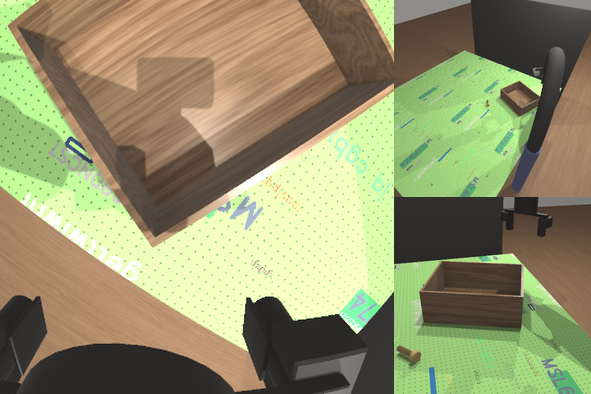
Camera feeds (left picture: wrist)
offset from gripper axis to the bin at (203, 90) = right: 0.042 meters, up: 0.109 meters
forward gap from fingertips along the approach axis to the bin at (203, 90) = 0.161 meters
